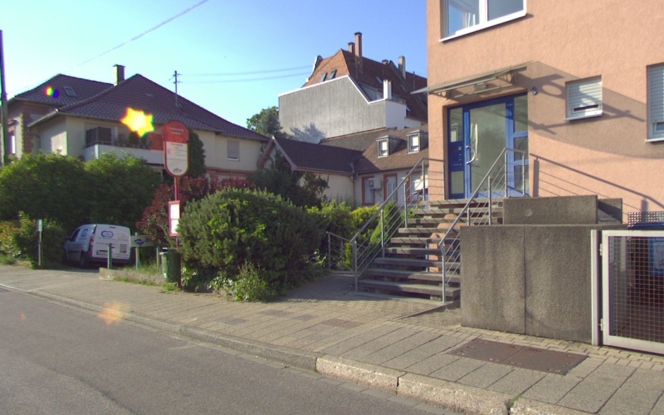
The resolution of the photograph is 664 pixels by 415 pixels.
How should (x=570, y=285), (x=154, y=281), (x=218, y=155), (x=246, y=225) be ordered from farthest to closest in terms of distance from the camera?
(x=218, y=155) > (x=154, y=281) > (x=246, y=225) > (x=570, y=285)

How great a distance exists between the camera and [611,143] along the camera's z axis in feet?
28.5

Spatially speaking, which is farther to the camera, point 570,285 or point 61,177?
point 61,177

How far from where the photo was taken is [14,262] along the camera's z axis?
68.0ft

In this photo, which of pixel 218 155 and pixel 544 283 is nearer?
pixel 544 283

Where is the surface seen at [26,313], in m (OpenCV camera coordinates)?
(-5.63, 1.92, 9.62)

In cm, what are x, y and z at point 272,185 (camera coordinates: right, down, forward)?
(-383, -141, 3283)

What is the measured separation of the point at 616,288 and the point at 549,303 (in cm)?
72

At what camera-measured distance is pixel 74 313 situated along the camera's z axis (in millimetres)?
9738

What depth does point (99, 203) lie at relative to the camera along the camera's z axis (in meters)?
24.1

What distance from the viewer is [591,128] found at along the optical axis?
29.4 ft

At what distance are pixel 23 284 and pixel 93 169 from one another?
11.0 m

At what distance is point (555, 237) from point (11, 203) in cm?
2386

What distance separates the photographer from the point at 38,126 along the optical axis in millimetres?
31036

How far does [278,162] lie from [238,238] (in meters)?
26.1

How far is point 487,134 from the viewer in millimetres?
12883

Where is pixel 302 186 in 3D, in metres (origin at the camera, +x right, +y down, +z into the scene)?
(-1.94, -1.36, 34.25)

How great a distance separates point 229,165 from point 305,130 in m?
16.8

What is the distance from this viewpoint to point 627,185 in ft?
27.8

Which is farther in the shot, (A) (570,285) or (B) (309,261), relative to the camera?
(B) (309,261)

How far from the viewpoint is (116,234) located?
20.9 metres

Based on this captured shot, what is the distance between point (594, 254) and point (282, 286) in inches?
240

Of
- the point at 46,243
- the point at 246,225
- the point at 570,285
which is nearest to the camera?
the point at 570,285
